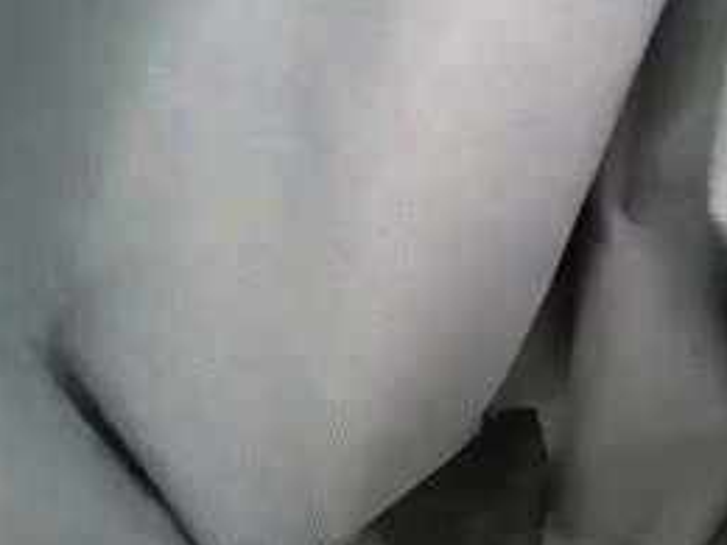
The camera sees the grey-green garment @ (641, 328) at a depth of 10 cm.
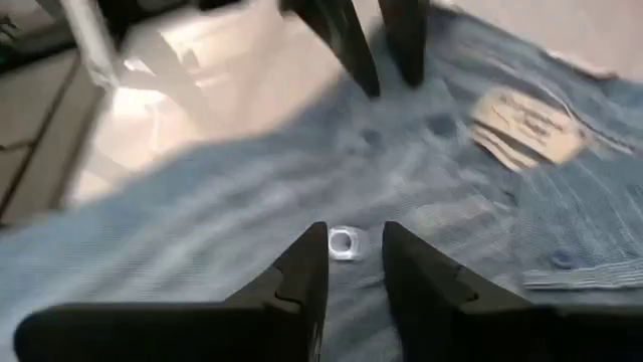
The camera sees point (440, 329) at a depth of 6 cm.
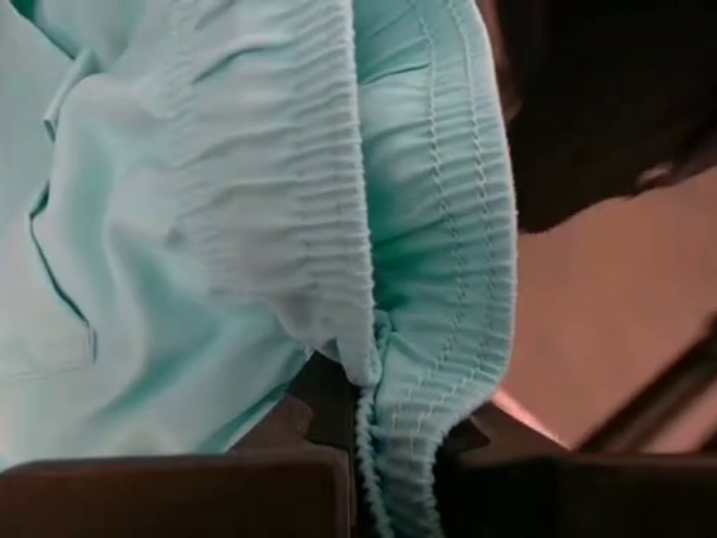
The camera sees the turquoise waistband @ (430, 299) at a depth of 10 cm.
